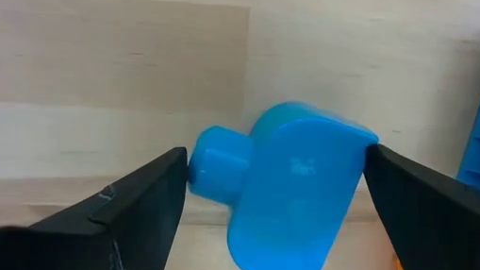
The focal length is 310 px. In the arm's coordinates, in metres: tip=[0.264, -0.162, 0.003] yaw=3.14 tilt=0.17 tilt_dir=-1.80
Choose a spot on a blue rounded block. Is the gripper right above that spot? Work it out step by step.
Blue rounded block: pixel (287, 187)
Where the gripper would land: (285, 162)
Error right in the picture: about 0.000 m
Error up in the picture: about -0.008 m
Picture right, in the arm's axes = (cos(yaw), sin(yaw)) = (cos(3.14), sin(3.14)) = (-1.000, 0.002)
Picture up, in the arm's axes = (-sin(yaw), cos(yaw)) = (-0.002, -1.000)
Move = error right * picture right + error up * picture up = 0.000 * (-1.000, 0.002) + (-0.008) * (-0.002, -1.000) = (0.000, 0.008) m
Target = tip + move = (0.264, -0.162) + (0.000, 0.008) = (0.264, -0.154) m
Length of the move = sqrt(0.000^2 + 0.008^2) = 0.008 m
Lined up (within 0.02 m)? 0.008 < 0.02, so yes
